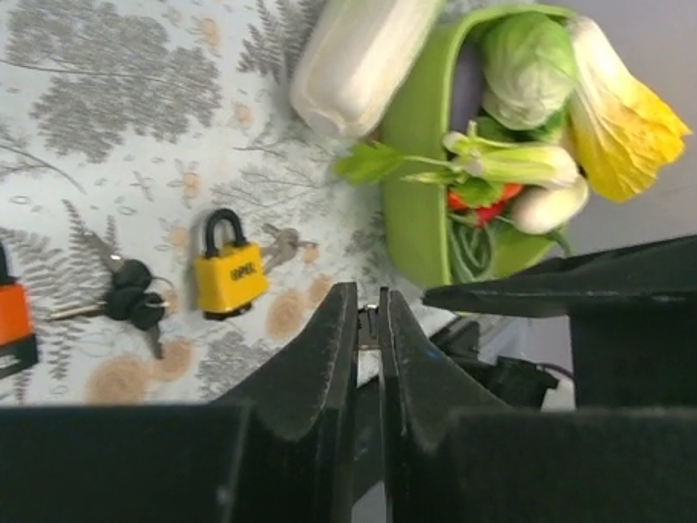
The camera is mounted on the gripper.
How far is point (328, 235) from me, looking through this camera? Use millimetres. No need to be exact. Tell me briefly.
Answer: It's about 506mm away.
How much more depth does point (411, 295) have than point (201, 97)? Use millimetres. No need to be exact. Tell me briefly.
Answer: Roughly 259mm.
Range to point (665, 393)? Use millimetres. No need to be exact. Tell me briefly.
Answer: Point (665, 393) sits about 193mm away.
distance camera point (589, 124)
Use millimetres. No need to be exact. Tell me briefly.
Answer: 640mm or so.
